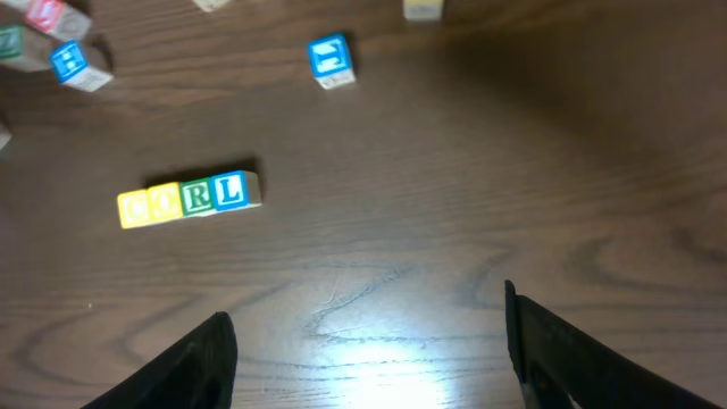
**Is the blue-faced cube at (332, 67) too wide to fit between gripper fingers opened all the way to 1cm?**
Yes

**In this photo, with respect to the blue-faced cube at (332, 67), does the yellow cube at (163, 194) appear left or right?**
Left

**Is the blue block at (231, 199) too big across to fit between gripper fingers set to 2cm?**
Yes

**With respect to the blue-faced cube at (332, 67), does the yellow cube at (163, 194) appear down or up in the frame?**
Down

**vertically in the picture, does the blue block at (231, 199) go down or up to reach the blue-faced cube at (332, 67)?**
Up

